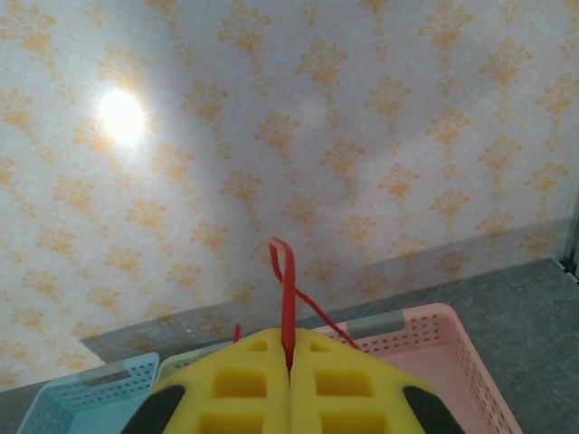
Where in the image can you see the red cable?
(288,285)

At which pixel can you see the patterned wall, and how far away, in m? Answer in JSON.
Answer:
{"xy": [407, 136], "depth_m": 0.463}

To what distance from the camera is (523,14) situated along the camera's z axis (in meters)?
0.391

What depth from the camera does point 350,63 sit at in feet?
1.335

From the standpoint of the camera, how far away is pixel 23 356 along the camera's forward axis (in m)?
0.643

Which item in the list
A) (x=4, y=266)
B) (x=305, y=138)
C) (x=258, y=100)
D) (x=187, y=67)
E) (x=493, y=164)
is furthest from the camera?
(x=4, y=266)

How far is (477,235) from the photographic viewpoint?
0.567 meters

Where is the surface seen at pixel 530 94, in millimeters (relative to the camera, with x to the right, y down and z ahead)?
(300, -151, 443)

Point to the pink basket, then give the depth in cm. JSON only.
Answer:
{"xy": [434, 347], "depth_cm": 51.7}

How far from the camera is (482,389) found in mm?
408

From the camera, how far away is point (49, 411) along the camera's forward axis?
55.7 cm

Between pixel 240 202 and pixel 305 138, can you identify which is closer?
pixel 305 138

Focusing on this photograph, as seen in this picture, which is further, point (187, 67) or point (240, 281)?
point (240, 281)

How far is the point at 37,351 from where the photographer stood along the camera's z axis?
25.14 inches

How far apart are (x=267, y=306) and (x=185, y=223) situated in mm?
212

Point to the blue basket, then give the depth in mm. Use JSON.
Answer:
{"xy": [90, 393], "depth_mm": 579}

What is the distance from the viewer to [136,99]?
0.411 metres

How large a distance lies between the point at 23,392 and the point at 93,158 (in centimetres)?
53.8

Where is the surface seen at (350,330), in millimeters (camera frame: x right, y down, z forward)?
(81, 164, 498)

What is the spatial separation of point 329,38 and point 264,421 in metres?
0.408

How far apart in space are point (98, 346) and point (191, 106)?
49.4 centimetres
